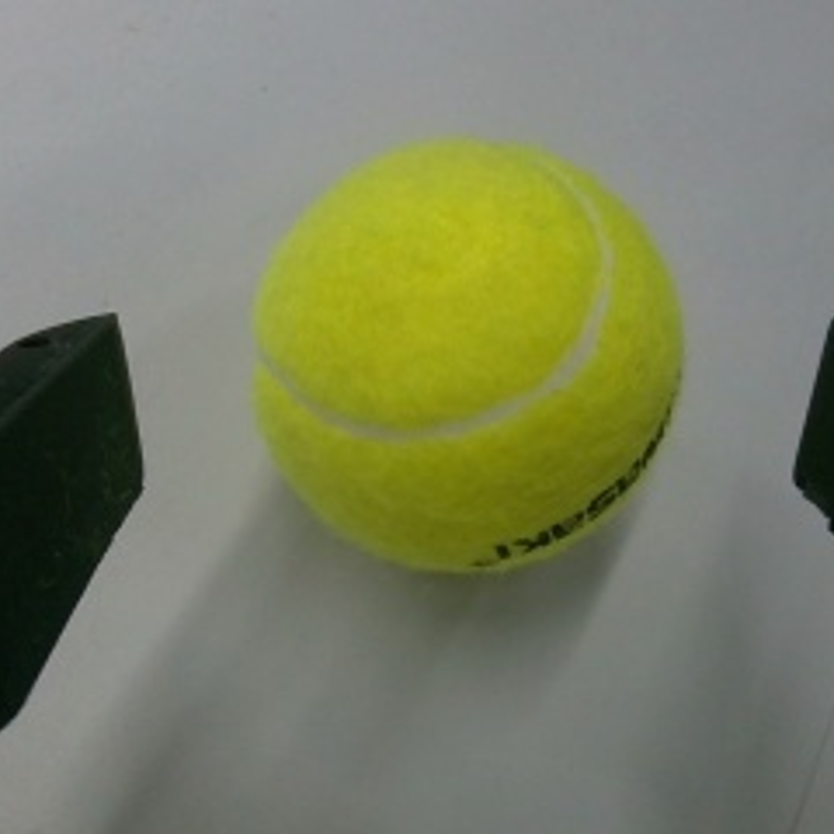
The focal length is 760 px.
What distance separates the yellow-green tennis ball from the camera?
About 0.089 m.

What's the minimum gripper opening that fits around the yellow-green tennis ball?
About 0.056 m.

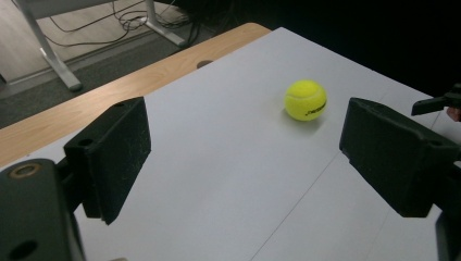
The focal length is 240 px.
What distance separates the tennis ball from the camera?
About 0.356 m.

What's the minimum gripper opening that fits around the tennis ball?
About 0.062 m.

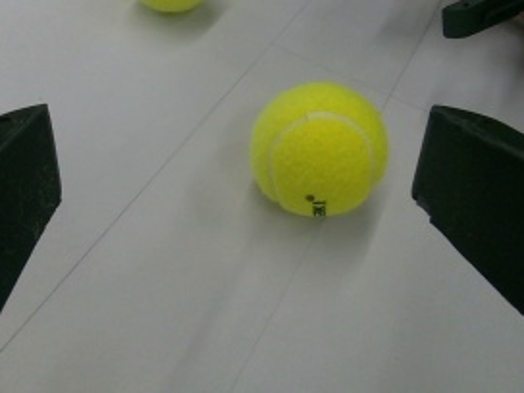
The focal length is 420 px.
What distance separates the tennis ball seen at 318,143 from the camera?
About 0.181 m.

